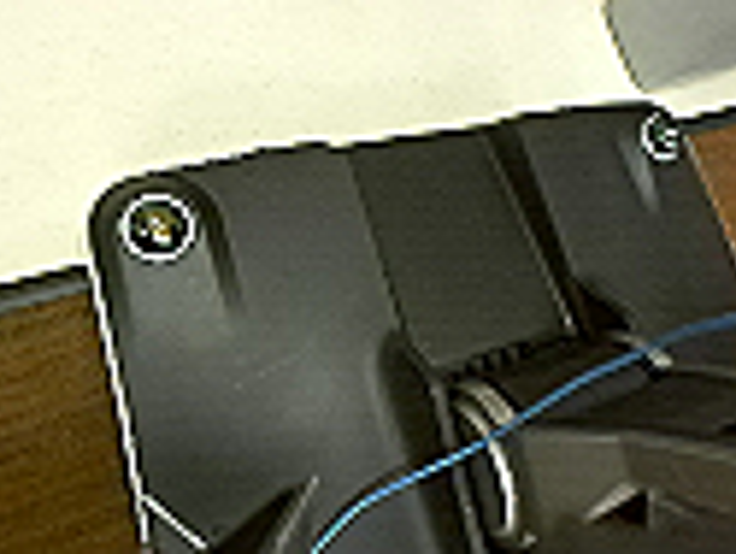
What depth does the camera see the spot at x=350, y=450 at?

41.9 cm

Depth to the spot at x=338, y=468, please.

41.4 cm

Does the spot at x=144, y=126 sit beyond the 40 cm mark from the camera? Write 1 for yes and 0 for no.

1

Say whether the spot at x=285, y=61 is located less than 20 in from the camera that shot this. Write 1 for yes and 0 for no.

0

